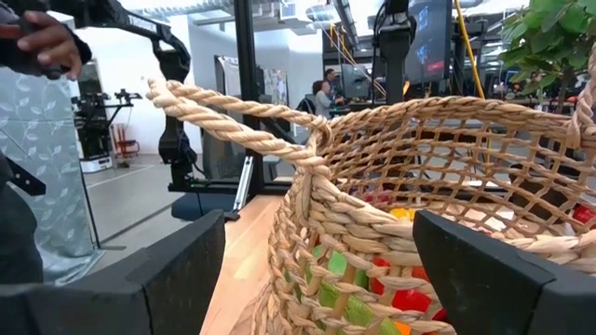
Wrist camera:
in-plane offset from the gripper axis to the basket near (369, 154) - right: 8.5 centimetres, then down: 6.5 centimetres
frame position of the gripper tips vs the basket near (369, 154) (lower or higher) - lower
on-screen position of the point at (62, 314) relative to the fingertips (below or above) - below
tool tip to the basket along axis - 28.0 centimetres
